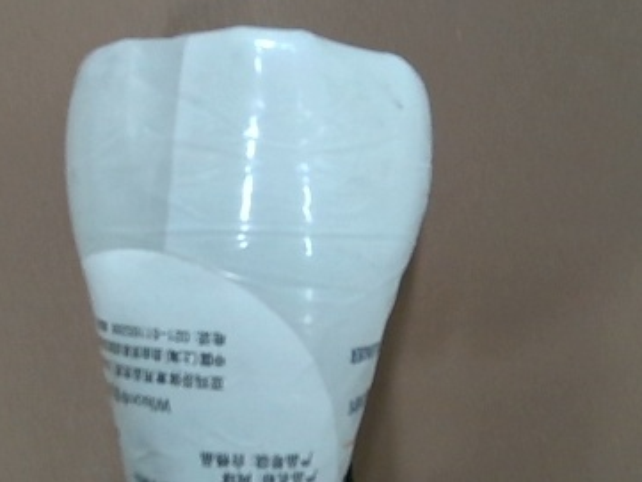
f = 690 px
which farther the surface at (258, 233) or the surface at (454, 180): The surface at (454, 180)
the surface at (397, 317) distance from the surface at (285, 406): 8.4cm
the surface at (15, 271) distance from viewpoint: 18.3cm
camera-to-surface at (15, 269) distance: 18.3cm
camera-nearest of the surface at (159, 160) and the surface at (397, 317): The surface at (159, 160)
measured depth of the surface at (285, 406): 10.6cm
